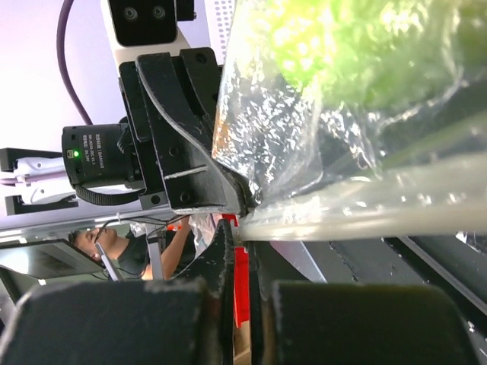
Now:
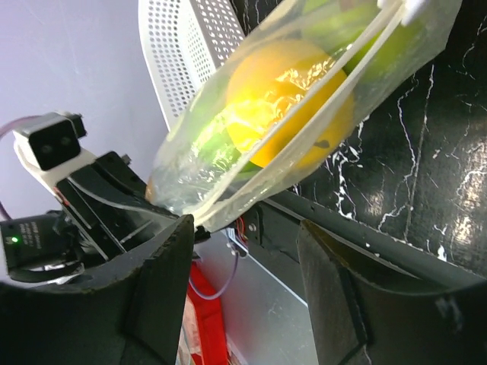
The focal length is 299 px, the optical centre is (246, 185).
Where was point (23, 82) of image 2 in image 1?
[96, 11]
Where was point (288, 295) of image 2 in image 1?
[306, 255]
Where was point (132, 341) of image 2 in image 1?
on the gripper
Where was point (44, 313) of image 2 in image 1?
on the gripper
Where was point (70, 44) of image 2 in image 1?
out of view
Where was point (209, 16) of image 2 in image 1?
out of view
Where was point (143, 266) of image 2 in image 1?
on the gripper
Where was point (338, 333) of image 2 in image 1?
on the gripper
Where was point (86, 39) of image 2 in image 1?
out of view
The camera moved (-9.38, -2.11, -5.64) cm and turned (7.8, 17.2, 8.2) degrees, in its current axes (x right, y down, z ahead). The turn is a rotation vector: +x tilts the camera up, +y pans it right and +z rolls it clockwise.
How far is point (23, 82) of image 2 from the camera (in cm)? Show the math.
In image 1: (96, 11)
Lens distortion: small
With the camera's turn undone = (96, 11) rotated by (-7.8, -17.2, -8.2) degrees = (-50, 61)
Disparity in x = -50 − 23 = -73 px
Pixels from centre = -50 − 246 = -296 px
Depth = (focal length × move right − pixels from centre × move ahead) / disparity = (299 × (-9.38) − (-296) × (-5.64)) / (-73) = (-2804.62 − 1669.44) / (-73) = -4474.06 / (-73) = 61.3 cm
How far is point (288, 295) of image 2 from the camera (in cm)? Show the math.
In image 1: (306, 255)
Lens distortion: small
With the camera's turn undone = (306, 255) rotated by (-7.8, -17.2, -8.2) degrees = (229, 295)
Disparity in x = 229 − 288 = -59 px
Pixels from centre = 229 − 246 = -17 px
Depth = (focal length × move right − pixels from centre × move ahead) / disparity = (299 × (-9.38) − (-17) × (-5.64)) / (-59) = (-2804.62 − 95.88) / (-59) = -2900.5 / (-59) = 49.2 cm
